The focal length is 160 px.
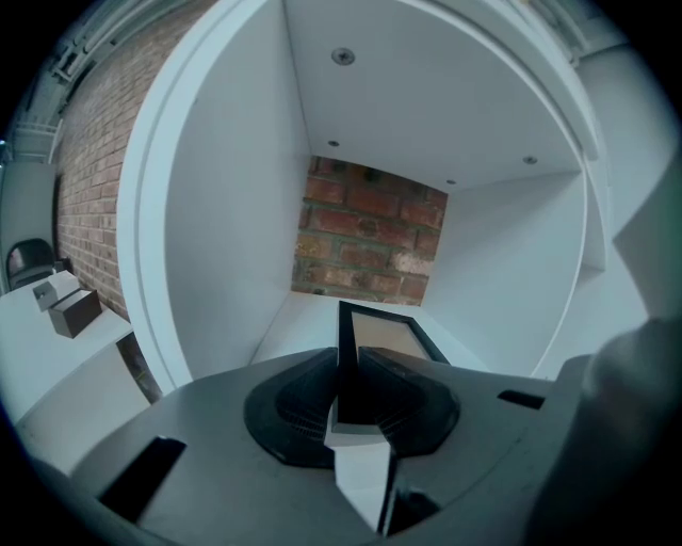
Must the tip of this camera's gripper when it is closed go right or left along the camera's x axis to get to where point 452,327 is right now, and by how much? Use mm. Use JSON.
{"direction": "right", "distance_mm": 158}

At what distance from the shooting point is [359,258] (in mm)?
350

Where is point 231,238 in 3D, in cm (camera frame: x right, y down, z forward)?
(-5.6, -1.7, 7.0)

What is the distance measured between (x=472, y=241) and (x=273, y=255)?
26.4 centimetres

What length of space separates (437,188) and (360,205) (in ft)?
0.499

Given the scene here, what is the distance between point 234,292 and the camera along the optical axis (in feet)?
0.269

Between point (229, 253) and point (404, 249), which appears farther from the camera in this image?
point (404, 249)

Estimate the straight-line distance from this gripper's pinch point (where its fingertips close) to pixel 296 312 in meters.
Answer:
0.123

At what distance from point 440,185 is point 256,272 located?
0.291m

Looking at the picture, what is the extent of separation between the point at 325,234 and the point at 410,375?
30.4 cm

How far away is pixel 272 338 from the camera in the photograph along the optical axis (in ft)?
0.487

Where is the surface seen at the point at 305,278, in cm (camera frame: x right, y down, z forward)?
(-8.7, 1.5, 35.0)

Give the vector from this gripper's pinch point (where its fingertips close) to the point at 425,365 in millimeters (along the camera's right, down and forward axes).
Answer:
(33, -7, -41)

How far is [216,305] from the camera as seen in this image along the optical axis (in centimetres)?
6.4

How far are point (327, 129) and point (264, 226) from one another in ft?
0.439

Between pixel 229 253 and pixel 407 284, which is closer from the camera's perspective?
pixel 229 253

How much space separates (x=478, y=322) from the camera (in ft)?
0.552

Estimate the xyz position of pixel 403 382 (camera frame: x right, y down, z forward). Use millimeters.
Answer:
(27, 50, 62)

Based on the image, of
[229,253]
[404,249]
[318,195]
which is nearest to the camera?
[229,253]

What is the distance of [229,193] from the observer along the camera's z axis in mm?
59

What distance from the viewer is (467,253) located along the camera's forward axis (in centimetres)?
20.7

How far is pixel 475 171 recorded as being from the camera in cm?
14.6

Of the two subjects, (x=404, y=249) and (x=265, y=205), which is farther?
(x=404, y=249)

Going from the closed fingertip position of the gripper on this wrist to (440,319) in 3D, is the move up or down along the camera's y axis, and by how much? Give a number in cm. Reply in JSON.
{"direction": "down", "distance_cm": 2.7}

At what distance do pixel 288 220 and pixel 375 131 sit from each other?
5.41 inches

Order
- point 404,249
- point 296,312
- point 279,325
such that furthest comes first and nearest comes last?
point 404,249 > point 296,312 > point 279,325

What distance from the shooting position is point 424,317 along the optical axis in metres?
0.264
